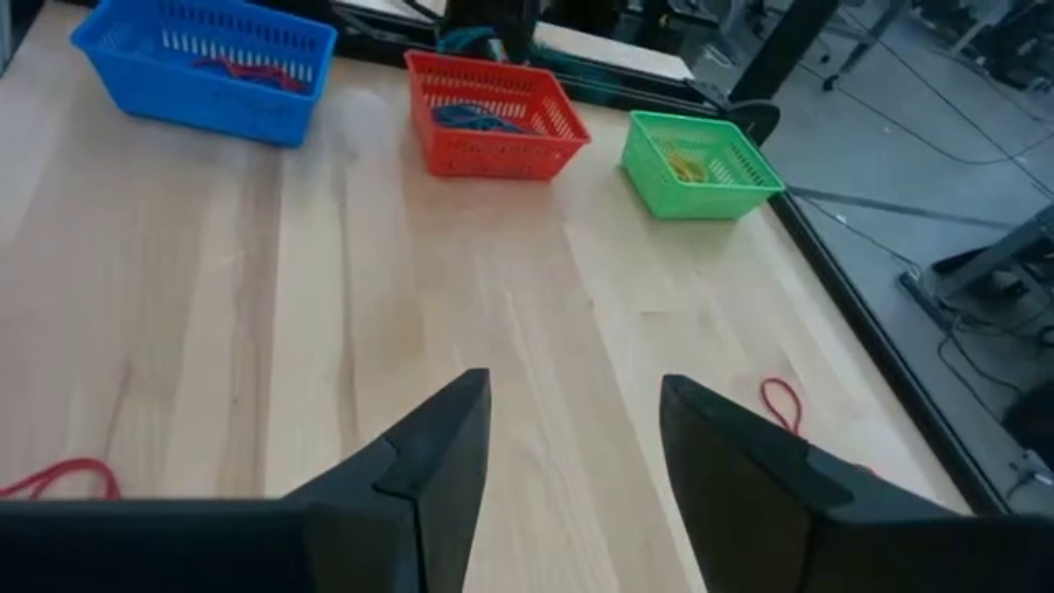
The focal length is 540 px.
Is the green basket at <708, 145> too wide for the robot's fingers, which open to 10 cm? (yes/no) yes
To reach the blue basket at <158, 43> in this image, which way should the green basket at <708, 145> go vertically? up
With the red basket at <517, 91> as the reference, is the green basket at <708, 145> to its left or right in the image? right
